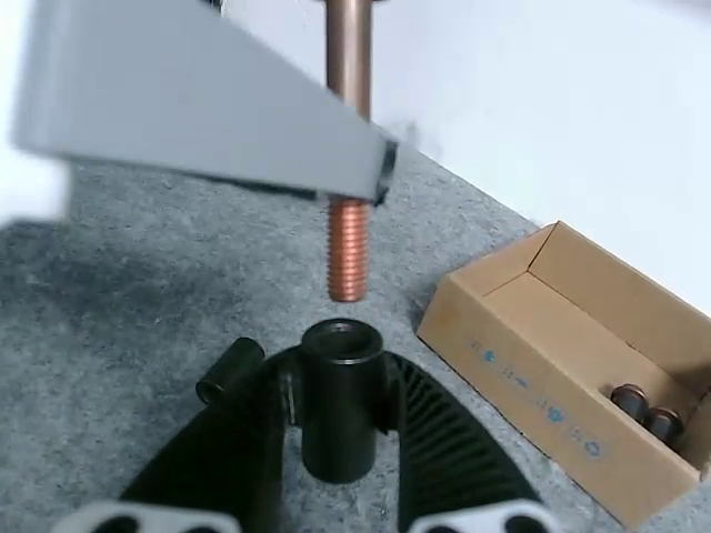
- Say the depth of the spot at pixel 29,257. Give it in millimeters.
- 271 mm.
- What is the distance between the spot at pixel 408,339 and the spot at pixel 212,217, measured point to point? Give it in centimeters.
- 15.8 cm.
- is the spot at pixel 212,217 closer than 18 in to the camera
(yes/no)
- Yes.
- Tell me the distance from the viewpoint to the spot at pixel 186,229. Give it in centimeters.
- 32.7 cm.
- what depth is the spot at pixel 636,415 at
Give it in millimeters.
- 285 mm.
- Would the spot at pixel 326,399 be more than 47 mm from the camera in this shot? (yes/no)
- Yes.
